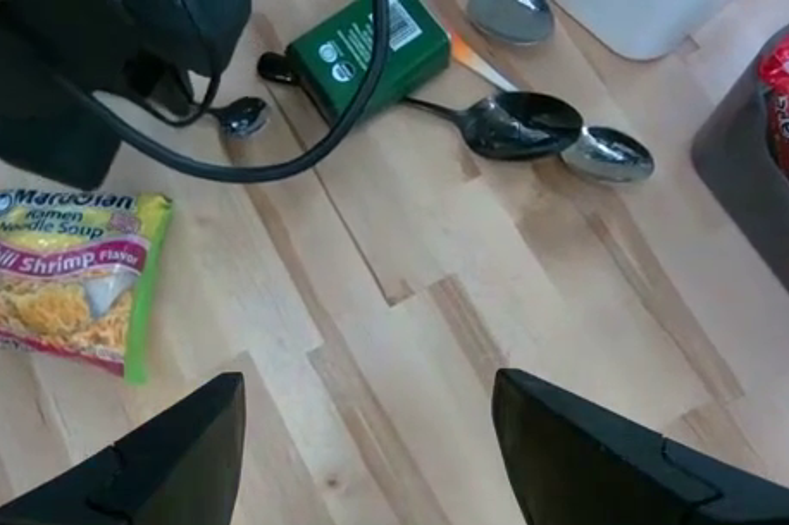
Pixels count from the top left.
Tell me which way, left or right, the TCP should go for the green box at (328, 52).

left

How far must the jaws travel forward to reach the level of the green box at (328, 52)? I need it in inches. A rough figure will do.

10 in

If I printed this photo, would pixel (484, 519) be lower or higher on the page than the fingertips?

lower

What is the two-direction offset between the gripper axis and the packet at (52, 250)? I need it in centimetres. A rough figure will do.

17 cm left, 3 cm down

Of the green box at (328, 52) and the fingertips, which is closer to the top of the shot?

the green box at (328, 52)

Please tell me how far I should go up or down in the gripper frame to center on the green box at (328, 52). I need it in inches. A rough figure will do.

3 in up

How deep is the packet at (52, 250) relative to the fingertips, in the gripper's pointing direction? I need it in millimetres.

218 mm

